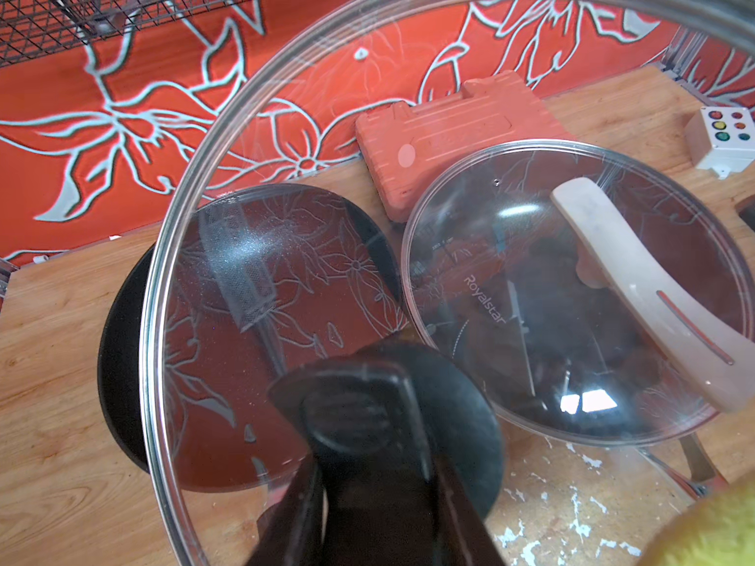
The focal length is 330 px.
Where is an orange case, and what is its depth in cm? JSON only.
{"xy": [416, 139], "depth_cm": 47.5}
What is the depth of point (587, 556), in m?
0.28
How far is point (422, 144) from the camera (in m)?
0.47
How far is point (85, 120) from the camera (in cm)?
40.9
